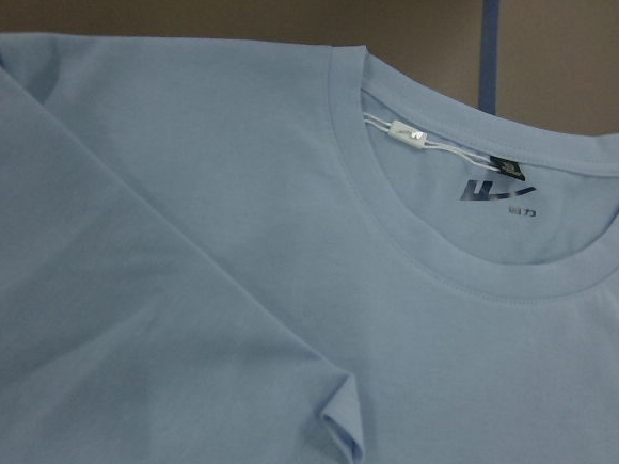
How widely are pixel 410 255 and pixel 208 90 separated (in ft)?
0.390

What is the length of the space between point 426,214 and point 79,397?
16.3cm

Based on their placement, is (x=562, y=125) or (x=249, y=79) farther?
(x=562, y=125)

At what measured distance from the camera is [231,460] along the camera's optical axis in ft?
0.600

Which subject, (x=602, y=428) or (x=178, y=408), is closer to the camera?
(x=178, y=408)

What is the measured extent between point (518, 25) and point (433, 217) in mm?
138

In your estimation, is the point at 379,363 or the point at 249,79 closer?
the point at 379,363

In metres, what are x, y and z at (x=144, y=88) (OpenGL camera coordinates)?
(-0.073, 0.064, -0.219)

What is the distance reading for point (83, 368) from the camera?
0.592 feet

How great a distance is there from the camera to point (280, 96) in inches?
9.21

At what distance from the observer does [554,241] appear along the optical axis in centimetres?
24.7

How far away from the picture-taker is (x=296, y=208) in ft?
0.719

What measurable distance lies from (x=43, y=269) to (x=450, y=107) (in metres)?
0.203

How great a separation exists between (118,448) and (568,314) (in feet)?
0.665

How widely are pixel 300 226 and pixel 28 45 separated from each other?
0.465ft

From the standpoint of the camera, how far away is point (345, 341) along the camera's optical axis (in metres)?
0.206

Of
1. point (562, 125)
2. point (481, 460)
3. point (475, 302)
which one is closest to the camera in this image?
point (481, 460)

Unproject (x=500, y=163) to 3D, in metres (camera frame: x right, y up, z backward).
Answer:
(0.096, 0.035, -0.252)

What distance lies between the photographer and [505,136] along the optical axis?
0.851 ft

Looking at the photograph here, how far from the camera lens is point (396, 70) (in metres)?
0.255

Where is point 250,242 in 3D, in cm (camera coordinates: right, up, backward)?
(-2.5, -0.4, -20.9)

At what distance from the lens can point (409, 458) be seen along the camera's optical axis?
7.80 inches

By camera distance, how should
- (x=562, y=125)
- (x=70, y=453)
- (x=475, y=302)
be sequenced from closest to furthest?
1. (x=70, y=453)
2. (x=475, y=302)
3. (x=562, y=125)
